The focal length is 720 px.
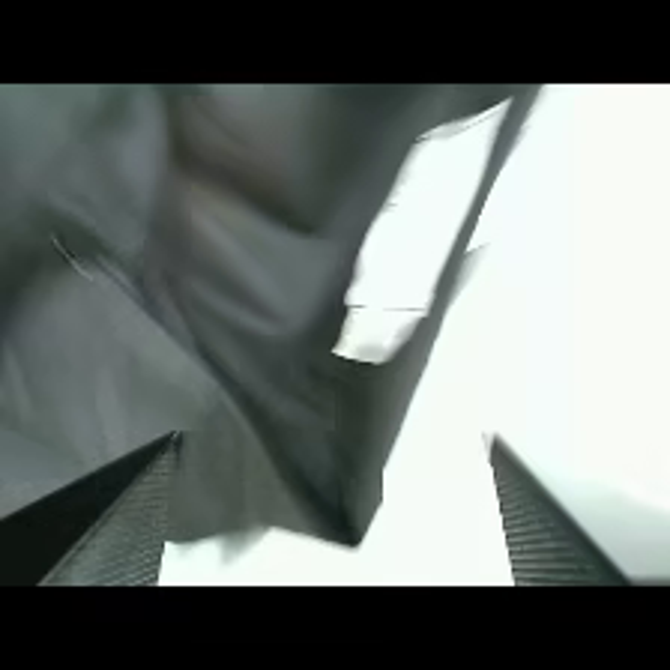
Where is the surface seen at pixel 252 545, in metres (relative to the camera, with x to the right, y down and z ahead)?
(-0.025, 0.086, 0.308)

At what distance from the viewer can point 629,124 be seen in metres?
0.286

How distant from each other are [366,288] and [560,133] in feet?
0.323

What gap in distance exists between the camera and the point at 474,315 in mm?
299

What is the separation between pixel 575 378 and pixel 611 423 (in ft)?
0.087

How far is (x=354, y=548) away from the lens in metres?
0.322

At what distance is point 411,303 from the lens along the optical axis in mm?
290

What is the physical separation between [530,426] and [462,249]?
0.303ft

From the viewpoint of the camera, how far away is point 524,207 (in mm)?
289

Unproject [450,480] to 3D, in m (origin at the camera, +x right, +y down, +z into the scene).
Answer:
(0.062, 0.060, 0.325)

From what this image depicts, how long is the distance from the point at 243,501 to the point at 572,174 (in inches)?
7.43

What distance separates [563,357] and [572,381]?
1.2 cm

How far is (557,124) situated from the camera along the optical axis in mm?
282

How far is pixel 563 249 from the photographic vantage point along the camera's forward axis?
298mm

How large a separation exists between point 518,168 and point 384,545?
0.173 metres

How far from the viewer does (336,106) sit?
10.20 inches

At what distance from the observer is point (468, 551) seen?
1.081ft

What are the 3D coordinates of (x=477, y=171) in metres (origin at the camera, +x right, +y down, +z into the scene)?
(0.064, -0.068, 0.279)
